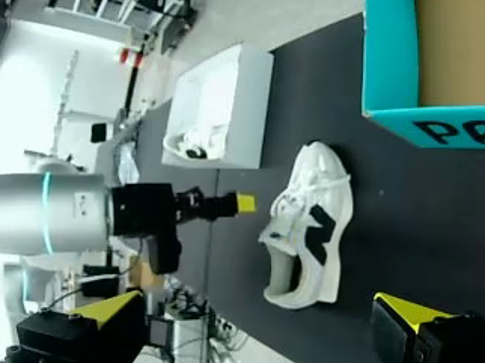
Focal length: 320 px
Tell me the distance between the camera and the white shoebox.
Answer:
~941 mm
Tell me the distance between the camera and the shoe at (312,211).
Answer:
~505 mm
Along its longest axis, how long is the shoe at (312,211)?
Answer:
~276 mm
